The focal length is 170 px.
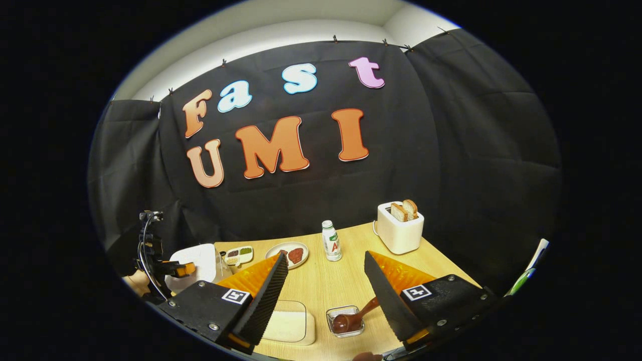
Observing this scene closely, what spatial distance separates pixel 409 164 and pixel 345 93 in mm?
548

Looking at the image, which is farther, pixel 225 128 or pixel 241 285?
pixel 225 128

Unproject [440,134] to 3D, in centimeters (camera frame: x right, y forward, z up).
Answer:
(68.5, 70.7, 32.6)

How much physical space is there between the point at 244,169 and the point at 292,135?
0.33 meters

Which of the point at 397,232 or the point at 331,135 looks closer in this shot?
the point at 397,232

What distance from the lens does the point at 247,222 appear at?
0.86 meters

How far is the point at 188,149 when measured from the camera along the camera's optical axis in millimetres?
747

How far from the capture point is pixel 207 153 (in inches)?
29.88

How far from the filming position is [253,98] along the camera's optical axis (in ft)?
2.28

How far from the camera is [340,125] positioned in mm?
737

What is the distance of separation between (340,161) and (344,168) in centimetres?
4.7

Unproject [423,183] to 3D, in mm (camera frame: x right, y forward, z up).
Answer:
(581, 800, 0)

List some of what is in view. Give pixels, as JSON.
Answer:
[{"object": "chopstick holder", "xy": [344, 320]}, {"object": "rice tray", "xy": [288, 326]}]

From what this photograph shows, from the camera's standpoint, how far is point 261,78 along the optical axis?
66.7 centimetres

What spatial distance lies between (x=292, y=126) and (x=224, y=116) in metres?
0.43

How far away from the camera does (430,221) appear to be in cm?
84.9

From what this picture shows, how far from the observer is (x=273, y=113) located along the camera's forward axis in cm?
71.9

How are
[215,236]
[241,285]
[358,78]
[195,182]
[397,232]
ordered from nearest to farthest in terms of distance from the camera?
[241,285], [397,232], [358,78], [195,182], [215,236]
